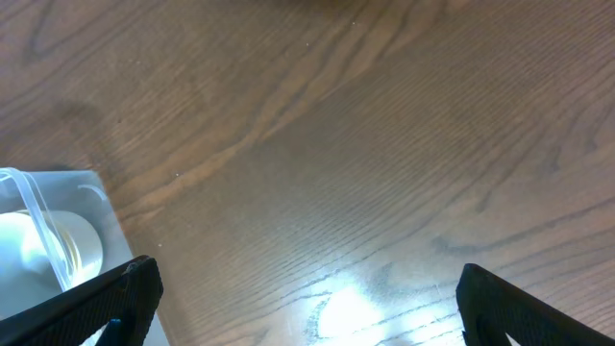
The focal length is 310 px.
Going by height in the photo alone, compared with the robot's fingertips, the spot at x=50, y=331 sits lower.
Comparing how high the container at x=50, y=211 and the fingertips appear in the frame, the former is higher.
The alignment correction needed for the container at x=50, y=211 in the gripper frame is 22.7 centimetres to the left and 7.5 centimetres down.
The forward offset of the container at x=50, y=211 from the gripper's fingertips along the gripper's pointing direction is 16.1 centimetres.
